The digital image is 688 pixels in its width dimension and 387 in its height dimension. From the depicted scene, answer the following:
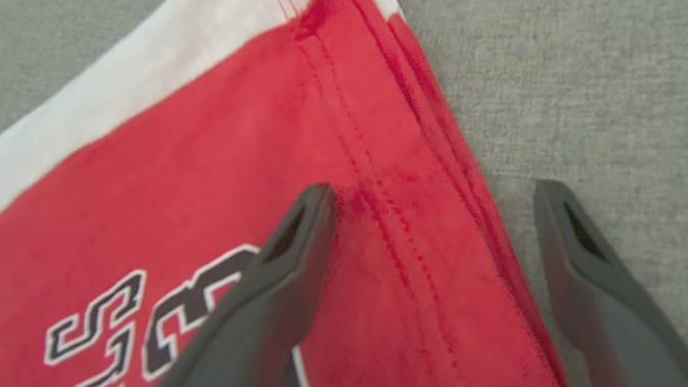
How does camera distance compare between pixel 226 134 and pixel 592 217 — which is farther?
pixel 226 134

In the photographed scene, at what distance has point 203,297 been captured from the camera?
0.11 metres

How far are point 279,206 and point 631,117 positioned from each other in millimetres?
78

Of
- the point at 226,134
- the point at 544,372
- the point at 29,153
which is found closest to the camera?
the point at 544,372

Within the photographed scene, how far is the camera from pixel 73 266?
0.13 m

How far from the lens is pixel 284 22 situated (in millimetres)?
132

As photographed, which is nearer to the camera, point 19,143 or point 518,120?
point 518,120

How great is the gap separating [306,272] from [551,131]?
2.36 inches

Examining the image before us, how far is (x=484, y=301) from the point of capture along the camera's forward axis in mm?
90

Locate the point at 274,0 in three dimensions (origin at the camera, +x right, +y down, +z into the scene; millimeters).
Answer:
(-18, -51, 132)

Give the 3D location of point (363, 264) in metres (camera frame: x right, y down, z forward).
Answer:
(0.004, 0.014, 0.102)

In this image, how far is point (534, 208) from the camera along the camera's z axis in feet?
0.32

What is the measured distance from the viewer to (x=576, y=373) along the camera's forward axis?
8.5 cm

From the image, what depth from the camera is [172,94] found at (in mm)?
140

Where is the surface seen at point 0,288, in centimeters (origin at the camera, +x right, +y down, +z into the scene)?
(-8.6, 2.4, 13.8)

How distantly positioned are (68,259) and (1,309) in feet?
0.07

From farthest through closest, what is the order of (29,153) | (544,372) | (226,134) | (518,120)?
(29,153), (226,134), (518,120), (544,372)

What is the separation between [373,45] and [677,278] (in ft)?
0.27

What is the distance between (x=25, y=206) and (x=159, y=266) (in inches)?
2.09

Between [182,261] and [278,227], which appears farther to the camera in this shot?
[182,261]

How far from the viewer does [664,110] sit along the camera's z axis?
0.09 m

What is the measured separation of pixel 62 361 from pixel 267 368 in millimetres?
70

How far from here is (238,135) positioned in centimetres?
12.6
